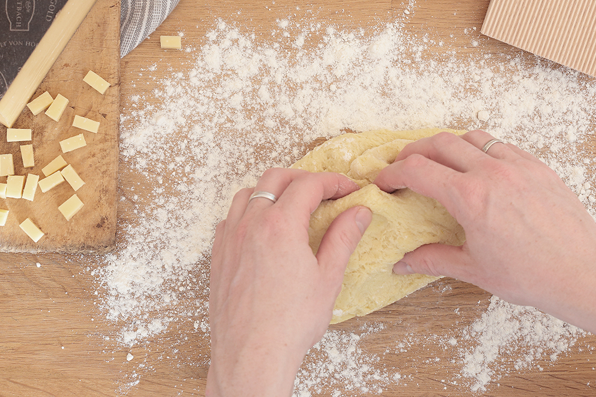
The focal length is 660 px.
Can you estimate how wide the ball of dough actually is?
A: 7.6 cm B: 13.4 cm C: 41.5 cm D: 23.6 cm
-> B
Depth to the ball of dough, please.
A: 89.5 cm B: 49.3 cm
-> B
